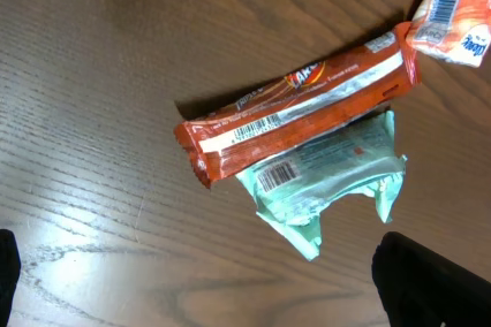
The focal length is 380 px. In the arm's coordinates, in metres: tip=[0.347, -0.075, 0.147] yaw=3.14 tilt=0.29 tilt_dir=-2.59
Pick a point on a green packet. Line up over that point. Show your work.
Green packet: at (346, 164)
Going straight down, the gripper lands at: (132, 102)
Gap right in the picture ≈ 0.133 m
Gap up in the picture ≈ -0.039 m
Picture right, in the arm's axes = (cos(yaw), sin(yaw)) = (cos(3.14), sin(3.14)) = (-1.000, 0.002)
Picture up, in the arm's axes = (-sin(yaw), cos(yaw)) = (-0.002, -1.000)
Move = gap right × picture right + gap up × picture up = 0.133 × (-1.000, 0.002) + (-0.039) × (-0.002, -1.000) = (-0.133, 0.039) m
Target = tip + move = (0.347, -0.075) + (-0.133, 0.039) = (0.214, -0.036) m
Length of the move = √((-0.133)² + 0.039²) = 0.139 m
Lined up before moving (within 0.02 m)? 0.139 ≥ 0.02, so no
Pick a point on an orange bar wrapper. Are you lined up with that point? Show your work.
Orange bar wrapper: at (459, 14)
Going straight down, the gripper lands at: (132, 102)
Gap right in the picture ≈ 0.201 m
Gap up in the picture ≈ 0.056 m
Picture right, in the arm's axes = (cos(yaw), sin(yaw)) = (cos(3.14), sin(3.14)) = (-1.000, 0.002)
Picture up, in the arm's axes = (-sin(yaw), cos(yaw)) = (-0.002, -1.000)
Move = gap right × picture right + gap up × picture up = 0.201 × (-1.000, 0.002) + 0.056 × (-0.002, -1.000) = (-0.201, -0.056) m
Target = tip + move = (0.347, -0.075) + (-0.201, -0.056) = (0.146, -0.131) m
Length of the move = √((-0.201)² + (-0.056)²) = 0.209 m
Lined up (within 0.02 m)? 0.209 ≥ 0.02, so no
